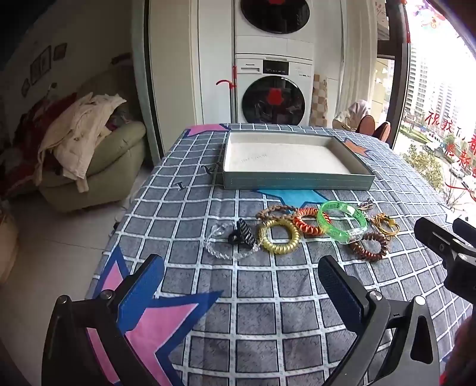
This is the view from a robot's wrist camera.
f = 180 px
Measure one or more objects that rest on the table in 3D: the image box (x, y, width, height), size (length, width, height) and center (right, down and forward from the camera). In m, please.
1. brown braided bracelet: [349, 232, 39, 29]; [0.045, 0.040, 0.024]; [0.171, 0.069, 0.184] m
2. black hair claw clip: [228, 219, 28, 29]; [0.031, 0.024, 0.025]; [0.005, 0.051, 0.213] m

